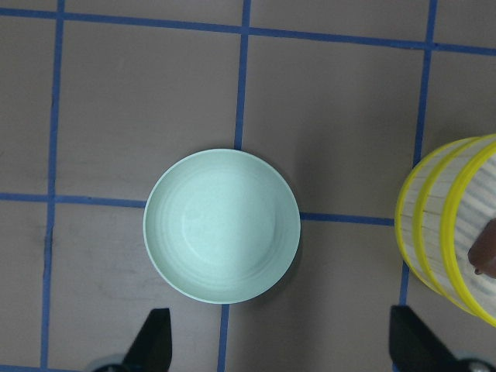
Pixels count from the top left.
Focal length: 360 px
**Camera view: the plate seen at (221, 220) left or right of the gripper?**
left

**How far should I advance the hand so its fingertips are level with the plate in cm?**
approx. 32.1 cm

